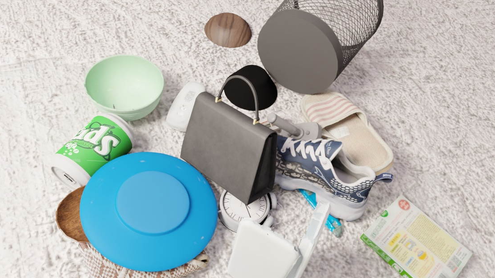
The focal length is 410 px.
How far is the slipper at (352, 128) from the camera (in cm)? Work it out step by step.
Edges: (306, 94), (389, 168)
Actual size across the view ≈ 22.9 cm
Size in the image = √((389 − 306)² + (168 − 94)²) = 111 px
Distance = focal length × actual size / size in the image = 410 × 22.9 / 111 = 84.6 cm
